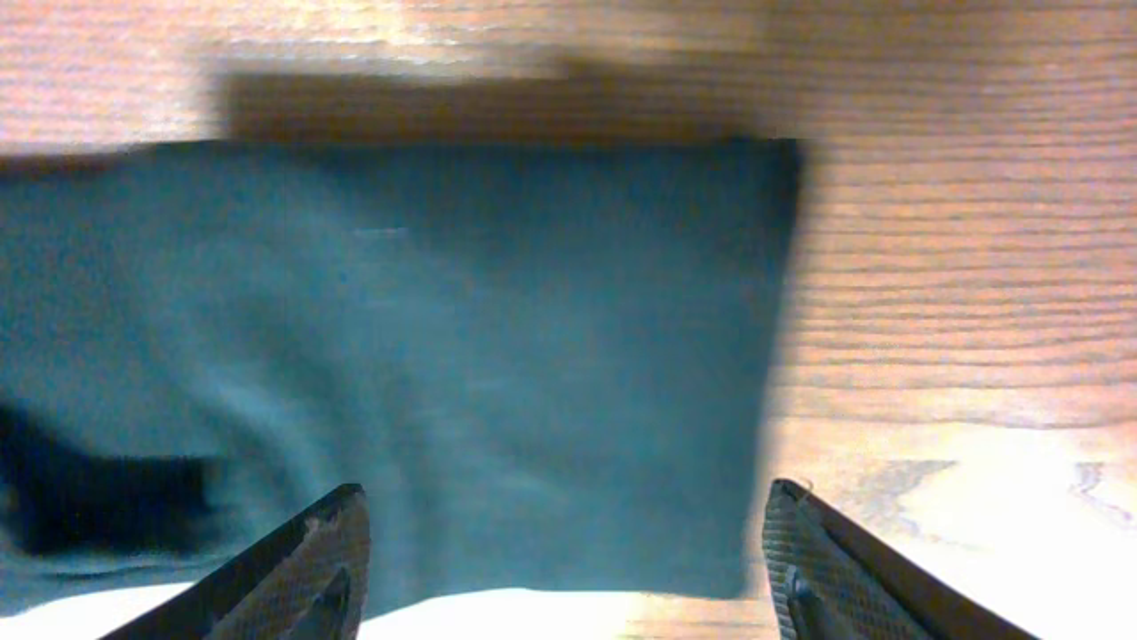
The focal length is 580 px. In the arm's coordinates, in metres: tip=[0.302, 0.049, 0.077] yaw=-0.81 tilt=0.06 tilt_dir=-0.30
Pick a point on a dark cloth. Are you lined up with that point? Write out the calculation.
Dark cloth: pixel (452, 326)
Where the gripper would land: (550, 337)
Error right in the picture ≈ -0.028 m
Error up in the picture ≈ 0.002 m
Picture right, in the arm's axes = (cos(yaw), sin(yaw)) = (cos(-0.81), sin(-0.81)) = (0.689, -0.724)
Picture up, in the arm's axes = (-sin(yaw), cos(yaw)) = (0.724, 0.689)
Move = error right * picture right + error up * picture up = -0.028 * (0.689, -0.724) + 0.002 * (0.724, 0.689) = (-0.018, 0.022) m
New position = tip + move = (0.302, 0.049) + (-0.018, 0.022) = (0.284, 0.071) m
Distance to move = sqrt((-0.018)^2 + 0.022^2) = 0.028 m
Lined up (within 0.02 m)? 0.028 >= 0.02, so no
